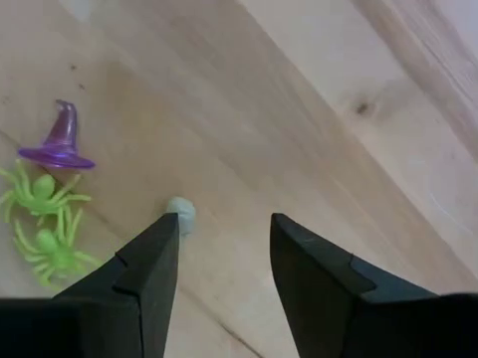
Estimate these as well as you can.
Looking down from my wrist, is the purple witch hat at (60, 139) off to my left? yes
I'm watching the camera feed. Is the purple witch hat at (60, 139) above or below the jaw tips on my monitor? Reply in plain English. The purple witch hat at (60, 139) appears above the jaw tips in the photo.
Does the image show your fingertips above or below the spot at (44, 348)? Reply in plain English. The fingertips appear above the spot at (44, 348) in the image.
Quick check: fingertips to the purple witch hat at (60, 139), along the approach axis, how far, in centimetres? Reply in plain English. Along the tool axis, the purple witch hat at (60, 139) sits beyond the tool tip by 1.3 cm.
